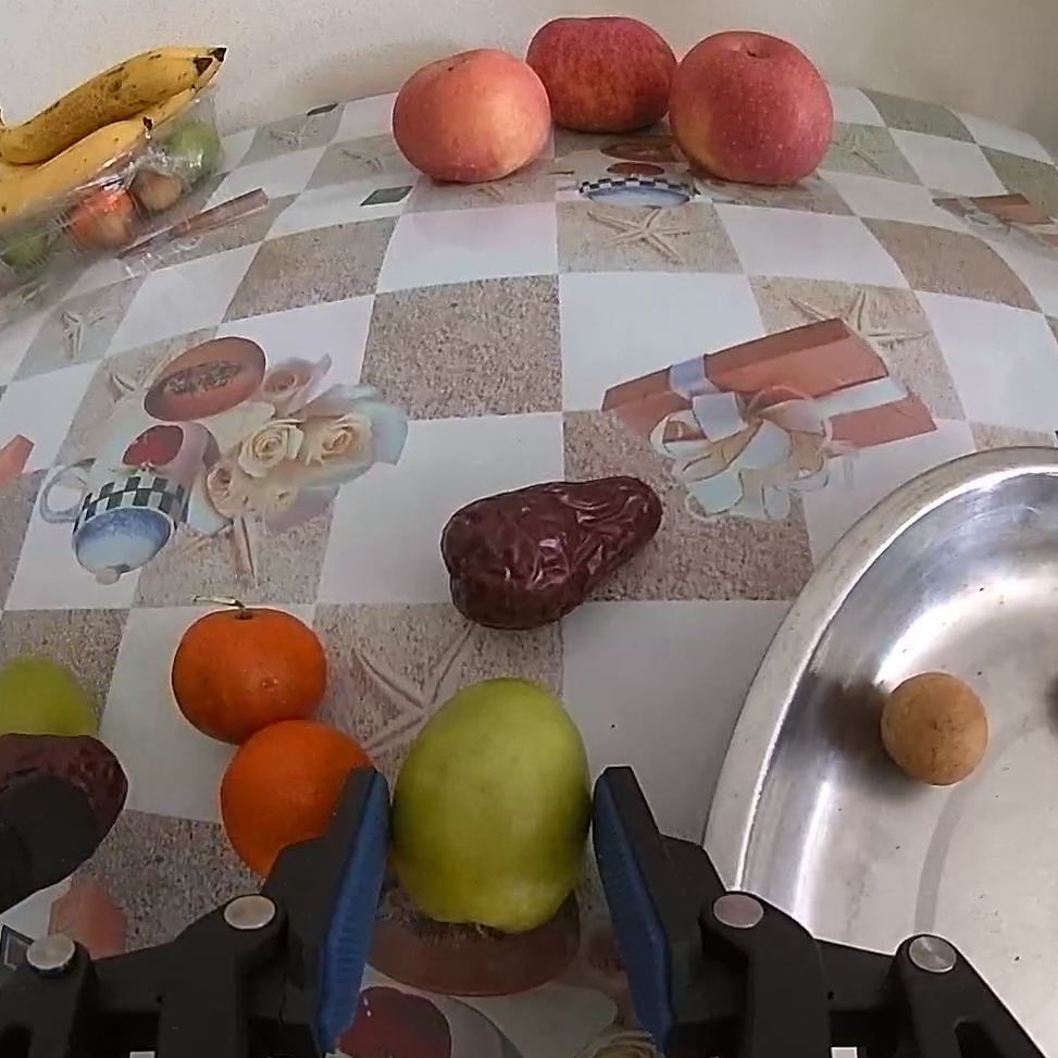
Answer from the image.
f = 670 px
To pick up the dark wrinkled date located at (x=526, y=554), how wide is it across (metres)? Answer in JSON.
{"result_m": 0.030}

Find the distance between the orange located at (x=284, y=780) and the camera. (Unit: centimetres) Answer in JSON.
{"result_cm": 12.5}

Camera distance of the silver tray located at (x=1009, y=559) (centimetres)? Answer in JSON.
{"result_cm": 13.9}

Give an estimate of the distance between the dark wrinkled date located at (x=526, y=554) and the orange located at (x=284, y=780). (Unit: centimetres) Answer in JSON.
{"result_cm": 6.9}

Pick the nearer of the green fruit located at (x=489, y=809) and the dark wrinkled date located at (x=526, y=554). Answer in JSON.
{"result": "green fruit"}

